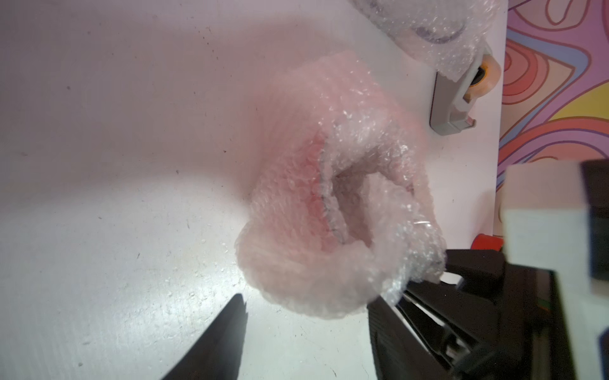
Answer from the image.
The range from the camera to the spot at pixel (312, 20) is 19.5 cm.
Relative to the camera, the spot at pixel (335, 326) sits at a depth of 25.0 cm.
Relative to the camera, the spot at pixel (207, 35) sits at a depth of 15.1 cm.
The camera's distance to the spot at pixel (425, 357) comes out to 6.1 cm.
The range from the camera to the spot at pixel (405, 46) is 25.3 cm.
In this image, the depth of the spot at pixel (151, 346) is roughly 15.1 cm.
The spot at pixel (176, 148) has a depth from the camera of 14.7 cm.
